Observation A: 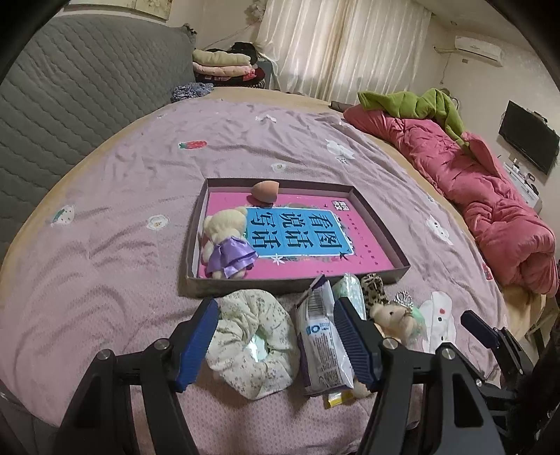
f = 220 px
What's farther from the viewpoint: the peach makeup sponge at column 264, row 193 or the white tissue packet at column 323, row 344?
Probably the peach makeup sponge.
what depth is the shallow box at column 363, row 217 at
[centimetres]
Close to 39.0 centimeters.
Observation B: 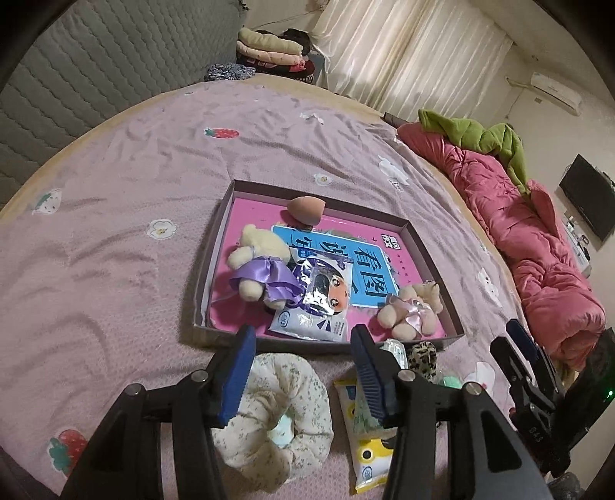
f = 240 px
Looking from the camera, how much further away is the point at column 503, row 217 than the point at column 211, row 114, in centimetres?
Something like 16.1 centimeters.
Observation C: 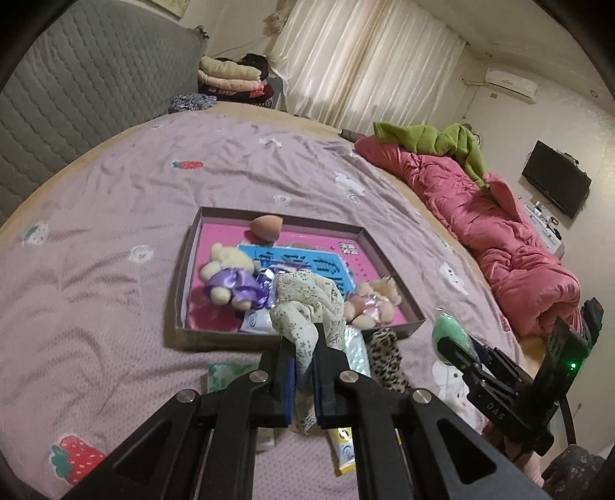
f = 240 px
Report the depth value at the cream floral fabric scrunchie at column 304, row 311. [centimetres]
11.6 centimeters or so.
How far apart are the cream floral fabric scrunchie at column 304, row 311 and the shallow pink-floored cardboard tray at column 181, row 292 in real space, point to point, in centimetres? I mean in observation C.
~16.5 centimeters
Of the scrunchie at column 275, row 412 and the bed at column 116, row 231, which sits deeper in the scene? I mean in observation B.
the bed
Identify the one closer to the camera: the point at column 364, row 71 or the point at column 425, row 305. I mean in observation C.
Pretty sure it's the point at column 425, row 305.
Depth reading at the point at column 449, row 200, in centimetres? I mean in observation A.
It's roughly 63.1 centimeters from the lens.
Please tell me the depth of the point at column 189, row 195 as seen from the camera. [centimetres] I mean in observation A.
Somewhere near 36.0 centimeters.
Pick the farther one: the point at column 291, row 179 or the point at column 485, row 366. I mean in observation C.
The point at column 291, row 179 is farther.
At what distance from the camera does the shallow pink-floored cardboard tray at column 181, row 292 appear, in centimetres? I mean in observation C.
Roughly 22.0 centimeters from the viewpoint.
